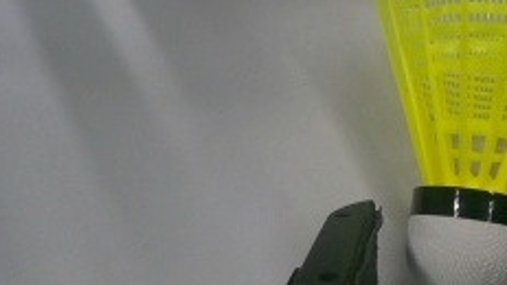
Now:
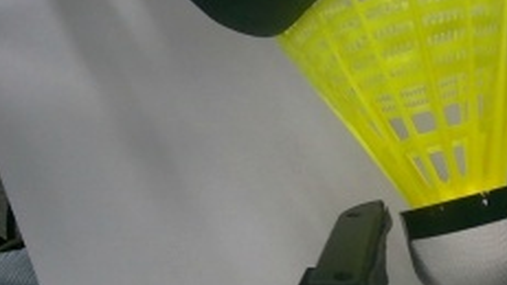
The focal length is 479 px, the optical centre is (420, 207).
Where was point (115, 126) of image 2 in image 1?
[112, 229]
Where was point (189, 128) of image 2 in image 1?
[218, 237]
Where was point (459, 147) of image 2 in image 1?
moved
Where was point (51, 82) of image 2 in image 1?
[27, 158]
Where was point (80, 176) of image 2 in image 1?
out of view
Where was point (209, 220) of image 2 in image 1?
out of view
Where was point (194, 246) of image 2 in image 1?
out of view
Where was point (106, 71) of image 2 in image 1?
[101, 143]
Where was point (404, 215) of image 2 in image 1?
on the gripper
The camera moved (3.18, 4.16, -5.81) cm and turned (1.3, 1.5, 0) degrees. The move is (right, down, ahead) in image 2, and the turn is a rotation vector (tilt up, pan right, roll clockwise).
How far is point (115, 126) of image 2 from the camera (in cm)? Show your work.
Same point in image 1: (112, 229)
Lens distortion: small
Corrected for the turn = (112, 229) rotated by (-1.3, -1.5, 0) degrees = (94, 240)
Parallax in y = 240 - 126 = 114 px
Pixels from centre = 240 - 207 = 33 px
Depth = (focal length * move down - pixels from centre * move ahead) / parallax = (479 * 4.16 - 33 * (-5.81)) / 114 = (1992.64 - (-191.73)) / 114 = 2184.37 / 114 = 19.2 cm
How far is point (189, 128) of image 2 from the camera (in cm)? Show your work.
Same point in image 1: (218, 237)
Lens distortion: small
Corrected for the turn = (218, 237) rotated by (-1.3, -1.5, 0) degrees = (203, 248)
Parallax in y = 248 - 128 = 120 px
Pixels from centre = 248 - 207 = 41 px
Depth = (focal length * move down - pixels from centre * move ahead) / parallax = (479 * 4.16 - 41 * (-5.81)) / 120 = (1992.64 - (-238.21)) / 120 = 2230.85 / 120 = 18.6 cm
